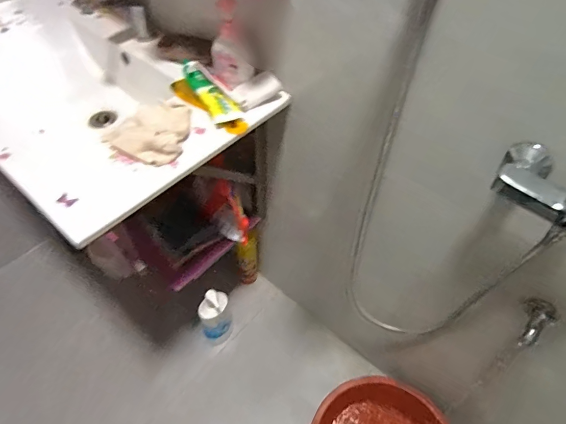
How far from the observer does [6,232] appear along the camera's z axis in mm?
1401

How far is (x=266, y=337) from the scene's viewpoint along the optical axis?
125.6cm

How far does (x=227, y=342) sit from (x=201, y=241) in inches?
17.50

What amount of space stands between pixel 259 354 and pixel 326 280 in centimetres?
35.0

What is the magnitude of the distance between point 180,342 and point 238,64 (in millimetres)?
904

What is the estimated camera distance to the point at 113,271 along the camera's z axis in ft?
4.433

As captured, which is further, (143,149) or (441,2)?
(143,149)

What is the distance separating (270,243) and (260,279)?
14.3cm

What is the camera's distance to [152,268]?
1.341 m

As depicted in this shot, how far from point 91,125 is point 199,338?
716 millimetres

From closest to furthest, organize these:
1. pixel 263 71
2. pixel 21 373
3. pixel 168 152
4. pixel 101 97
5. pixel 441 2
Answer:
pixel 441 2
pixel 168 152
pixel 263 71
pixel 101 97
pixel 21 373

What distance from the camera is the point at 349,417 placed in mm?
1131

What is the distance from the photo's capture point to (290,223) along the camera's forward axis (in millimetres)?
1480

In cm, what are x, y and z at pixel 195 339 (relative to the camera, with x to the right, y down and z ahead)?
(-28.1, 40.9, 125.5)

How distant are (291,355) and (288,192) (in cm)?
57.5

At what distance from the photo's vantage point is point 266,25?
2.362 feet

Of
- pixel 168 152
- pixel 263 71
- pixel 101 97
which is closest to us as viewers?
pixel 168 152

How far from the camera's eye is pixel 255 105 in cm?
73.8

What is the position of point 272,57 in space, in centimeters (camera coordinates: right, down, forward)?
(-1.9, -29.4, 74.6)

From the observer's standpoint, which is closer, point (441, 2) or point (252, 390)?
point (441, 2)

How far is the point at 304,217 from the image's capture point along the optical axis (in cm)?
145.9

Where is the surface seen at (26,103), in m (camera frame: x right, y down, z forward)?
(-0.595, -0.253, 0.910)

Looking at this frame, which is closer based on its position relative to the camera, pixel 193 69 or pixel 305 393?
pixel 193 69
